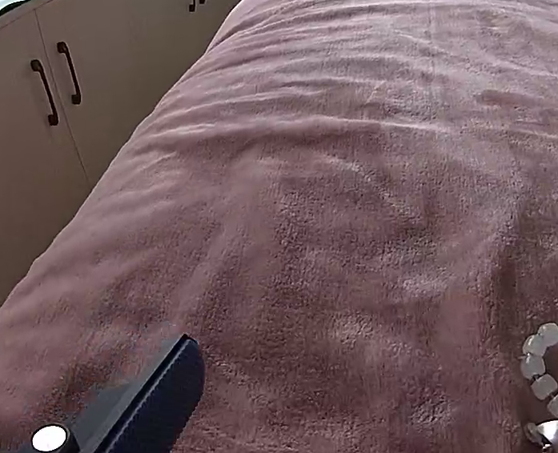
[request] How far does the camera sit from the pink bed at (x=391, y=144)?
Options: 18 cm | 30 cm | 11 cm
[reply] 30 cm
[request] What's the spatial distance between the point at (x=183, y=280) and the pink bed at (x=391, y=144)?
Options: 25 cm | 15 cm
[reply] 15 cm
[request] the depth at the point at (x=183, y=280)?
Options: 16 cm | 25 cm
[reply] 25 cm
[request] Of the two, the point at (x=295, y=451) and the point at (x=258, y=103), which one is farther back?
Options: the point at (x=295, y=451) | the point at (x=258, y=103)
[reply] the point at (x=258, y=103)
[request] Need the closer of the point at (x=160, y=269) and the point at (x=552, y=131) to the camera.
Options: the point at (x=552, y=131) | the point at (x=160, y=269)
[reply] the point at (x=160, y=269)
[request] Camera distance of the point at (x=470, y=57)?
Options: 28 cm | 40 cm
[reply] 40 cm
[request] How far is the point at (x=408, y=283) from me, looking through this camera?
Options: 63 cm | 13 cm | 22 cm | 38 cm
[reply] 22 cm
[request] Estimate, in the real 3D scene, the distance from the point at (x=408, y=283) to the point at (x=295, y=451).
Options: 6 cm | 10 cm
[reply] 10 cm
